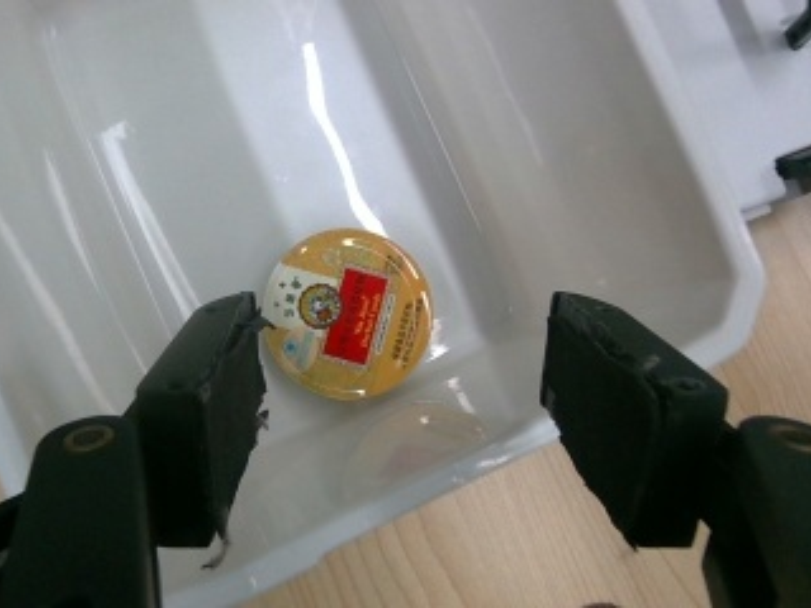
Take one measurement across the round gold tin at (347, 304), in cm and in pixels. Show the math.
Real size ≈ 7.0 cm
Edges: (347, 229), (347, 399)
Apparent size = 399 - 229 = 170 px
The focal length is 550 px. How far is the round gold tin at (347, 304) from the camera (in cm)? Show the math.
Distance = focal length * real size / apparent size = 550 * 7.0 / 170 = 22.6 cm
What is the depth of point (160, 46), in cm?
25.2
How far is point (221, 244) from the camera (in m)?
0.246
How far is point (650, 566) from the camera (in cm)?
25.3
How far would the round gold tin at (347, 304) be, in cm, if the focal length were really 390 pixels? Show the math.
Distance = focal length * real size / apparent size = 390 * 7.0 / 170 = 16.1 cm
